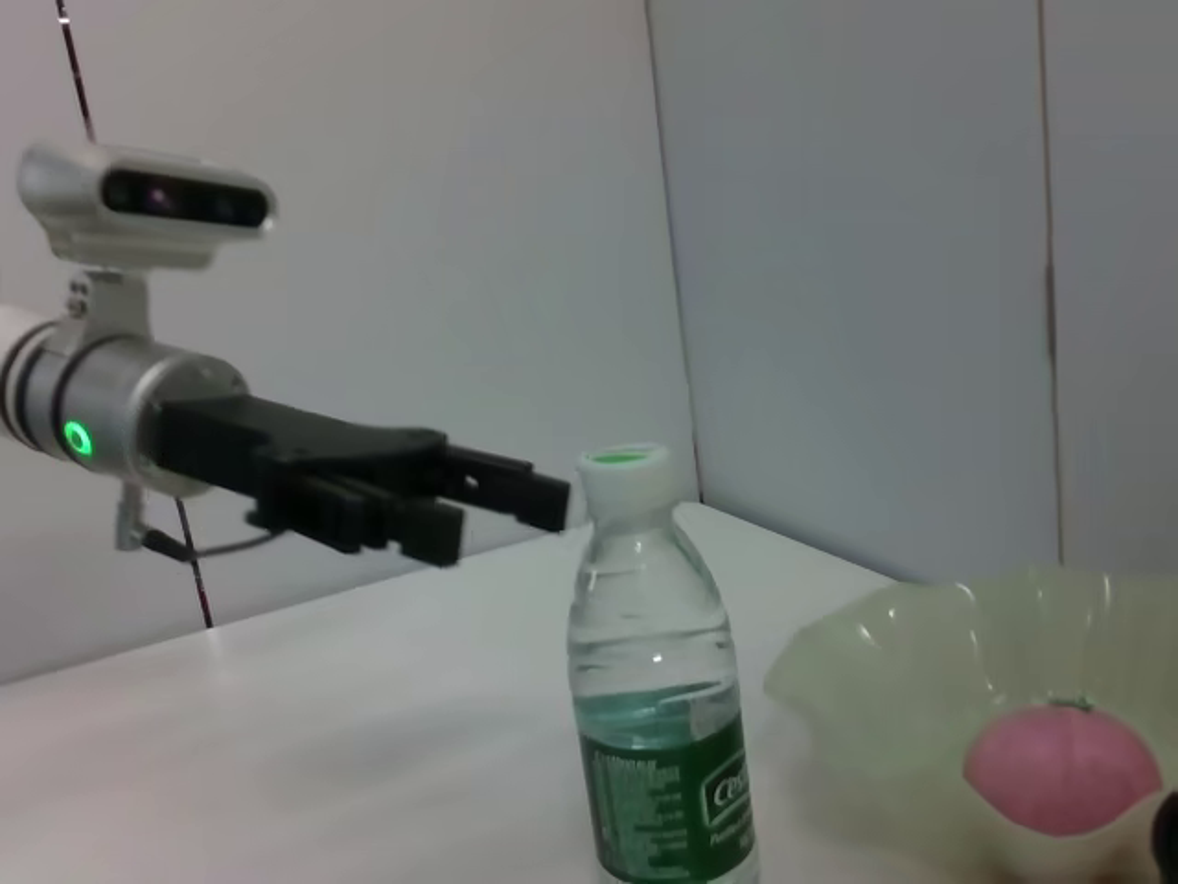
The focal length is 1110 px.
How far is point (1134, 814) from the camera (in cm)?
36.6
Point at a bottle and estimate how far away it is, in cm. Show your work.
Location: (661, 708)
Edge pixels: (568, 679), (735, 660)
Apparent size = sqrt((735 - 568)^2 + (679 - 660)^2) = 168 px
Actual size: about 5.9 cm
Depth = focal length * actual size / apparent size = 1110 * 5.9 / 168 = 39.0 cm
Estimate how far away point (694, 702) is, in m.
0.383
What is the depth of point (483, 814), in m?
0.507
